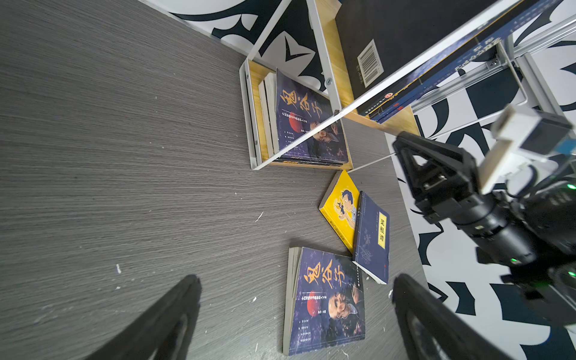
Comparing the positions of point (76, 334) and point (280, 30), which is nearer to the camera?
point (76, 334)

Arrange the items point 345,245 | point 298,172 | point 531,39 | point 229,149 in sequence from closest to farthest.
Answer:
point 229,149 < point 298,172 < point 345,245 < point 531,39

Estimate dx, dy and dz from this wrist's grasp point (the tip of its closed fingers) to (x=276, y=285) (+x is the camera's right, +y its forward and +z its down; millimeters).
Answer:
(-32, 245, 127)

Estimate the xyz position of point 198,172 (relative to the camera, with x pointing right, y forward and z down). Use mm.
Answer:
(-147, 305, 0)

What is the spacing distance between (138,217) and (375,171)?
0.67m

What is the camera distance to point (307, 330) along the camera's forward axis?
338 millimetres

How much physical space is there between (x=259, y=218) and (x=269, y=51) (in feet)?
1.24

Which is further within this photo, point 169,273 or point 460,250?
point 460,250

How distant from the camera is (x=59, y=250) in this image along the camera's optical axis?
19.6cm

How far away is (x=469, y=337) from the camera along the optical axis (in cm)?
6.1

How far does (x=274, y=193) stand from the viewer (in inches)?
15.38

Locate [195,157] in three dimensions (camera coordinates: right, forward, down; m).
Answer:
(-0.154, 0.308, -0.020)

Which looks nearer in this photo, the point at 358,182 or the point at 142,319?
the point at 142,319

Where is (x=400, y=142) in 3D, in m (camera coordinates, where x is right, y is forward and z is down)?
(0.140, 0.270, -0.037)

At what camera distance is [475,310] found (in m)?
0.68

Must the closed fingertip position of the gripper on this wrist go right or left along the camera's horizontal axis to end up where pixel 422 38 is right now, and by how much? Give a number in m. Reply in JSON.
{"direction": "right", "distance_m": 0.114}

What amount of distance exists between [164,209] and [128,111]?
0.13m

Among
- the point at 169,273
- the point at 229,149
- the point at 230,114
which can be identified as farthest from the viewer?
the point at 230,114

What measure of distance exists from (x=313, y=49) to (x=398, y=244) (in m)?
0.62

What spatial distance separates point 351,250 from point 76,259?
1.510 feet

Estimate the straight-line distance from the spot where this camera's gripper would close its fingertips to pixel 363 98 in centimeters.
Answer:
17.4

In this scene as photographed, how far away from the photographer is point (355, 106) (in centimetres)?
21.2

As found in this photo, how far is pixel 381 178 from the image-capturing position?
728mm

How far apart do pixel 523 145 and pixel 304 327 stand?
37.0 cm

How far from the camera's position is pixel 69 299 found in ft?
0.63

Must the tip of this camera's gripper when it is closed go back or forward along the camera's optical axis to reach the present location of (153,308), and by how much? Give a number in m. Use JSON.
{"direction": "back", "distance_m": 0.026}

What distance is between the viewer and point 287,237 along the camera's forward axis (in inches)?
15.03
